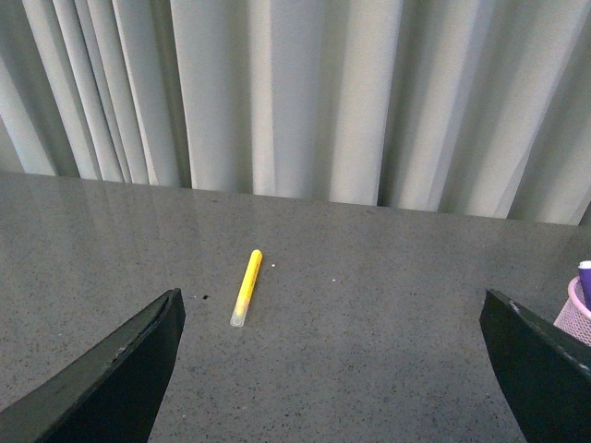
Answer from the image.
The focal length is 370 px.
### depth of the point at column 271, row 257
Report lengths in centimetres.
52.7 cm

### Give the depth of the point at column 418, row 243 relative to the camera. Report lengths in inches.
22.8 in

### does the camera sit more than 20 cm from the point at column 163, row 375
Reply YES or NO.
NO

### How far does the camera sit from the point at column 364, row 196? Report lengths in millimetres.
667 mm

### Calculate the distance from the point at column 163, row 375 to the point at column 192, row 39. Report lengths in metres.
0.574 m

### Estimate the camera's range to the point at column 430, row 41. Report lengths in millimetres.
536 mm

